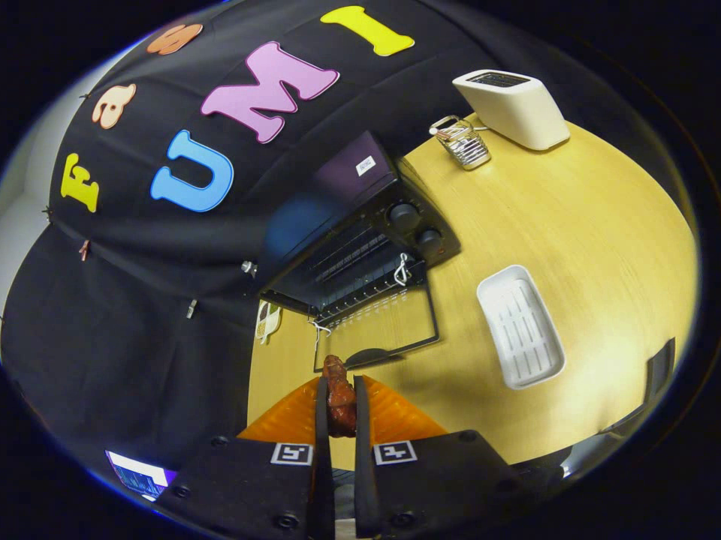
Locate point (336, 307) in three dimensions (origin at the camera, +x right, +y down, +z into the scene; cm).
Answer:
(-4.7, 8.4, 46.9)

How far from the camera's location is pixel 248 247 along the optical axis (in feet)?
3.042

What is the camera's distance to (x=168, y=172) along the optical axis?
614 mm

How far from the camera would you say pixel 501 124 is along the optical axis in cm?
34.0

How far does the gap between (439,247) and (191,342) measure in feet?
3.699

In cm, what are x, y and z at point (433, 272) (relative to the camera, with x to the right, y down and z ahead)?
(12.4, 0.4, 40.2)

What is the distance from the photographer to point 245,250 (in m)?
0.931

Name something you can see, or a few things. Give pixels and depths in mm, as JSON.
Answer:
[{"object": "food", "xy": [340, 400], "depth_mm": 98}]

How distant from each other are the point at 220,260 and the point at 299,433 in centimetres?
104.5

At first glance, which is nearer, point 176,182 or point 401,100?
point 401,100

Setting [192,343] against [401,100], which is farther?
[192,343]

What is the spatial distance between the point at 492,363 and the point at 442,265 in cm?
19.7

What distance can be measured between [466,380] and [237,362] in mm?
1040

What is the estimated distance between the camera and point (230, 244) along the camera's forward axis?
897 mm

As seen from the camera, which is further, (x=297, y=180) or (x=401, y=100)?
(x=297, y=180)

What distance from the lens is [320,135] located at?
0.647 meters

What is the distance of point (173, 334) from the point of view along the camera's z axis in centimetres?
85.9

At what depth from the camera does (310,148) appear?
0.678 meters
